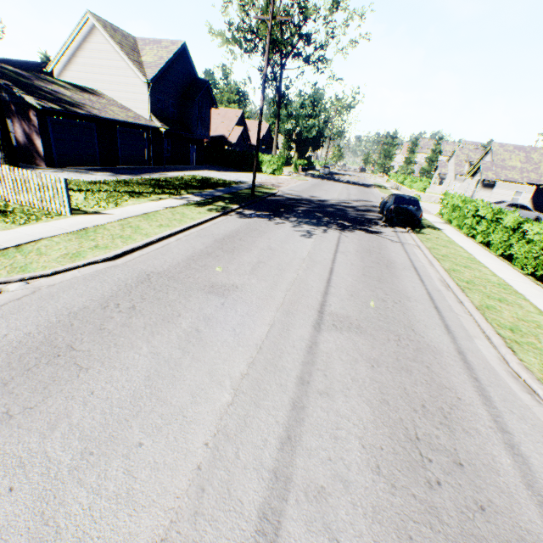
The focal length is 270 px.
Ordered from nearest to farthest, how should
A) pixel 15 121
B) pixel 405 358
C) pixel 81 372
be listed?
1. pixel 81 372
2. pixel 405 358
3. pixel 15 121

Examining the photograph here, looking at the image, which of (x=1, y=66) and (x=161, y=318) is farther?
(x=1, y=66)

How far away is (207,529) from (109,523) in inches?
31.8

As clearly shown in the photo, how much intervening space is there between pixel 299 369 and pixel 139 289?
12.0 ft

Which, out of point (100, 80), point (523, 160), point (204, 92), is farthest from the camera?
point (523, 160)

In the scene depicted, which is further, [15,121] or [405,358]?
[15,121]

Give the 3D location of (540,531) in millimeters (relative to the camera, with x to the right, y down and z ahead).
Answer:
(2598, 2516, 2627)

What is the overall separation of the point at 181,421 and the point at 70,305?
326 centimetres

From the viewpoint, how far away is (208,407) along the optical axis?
3.37 metres

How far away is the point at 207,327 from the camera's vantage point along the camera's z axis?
480 centimetres

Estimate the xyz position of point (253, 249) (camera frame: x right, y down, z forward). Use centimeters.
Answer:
(-60, -73, 886)

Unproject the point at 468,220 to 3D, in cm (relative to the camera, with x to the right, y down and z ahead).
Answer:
(1145, -298, 1577)

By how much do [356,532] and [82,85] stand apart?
35273 mm

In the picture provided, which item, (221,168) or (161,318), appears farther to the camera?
(221,168)

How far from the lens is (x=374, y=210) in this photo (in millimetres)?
19719

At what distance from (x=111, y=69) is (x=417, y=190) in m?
33.4

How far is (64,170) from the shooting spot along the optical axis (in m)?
17.4

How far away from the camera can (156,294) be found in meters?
5.55

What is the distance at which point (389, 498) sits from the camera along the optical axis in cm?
271

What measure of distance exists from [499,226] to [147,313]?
49.6 feet

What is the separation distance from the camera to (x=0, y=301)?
4.67 m

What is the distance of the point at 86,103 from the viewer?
65.0 ft

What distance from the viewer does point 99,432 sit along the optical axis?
2.92 m
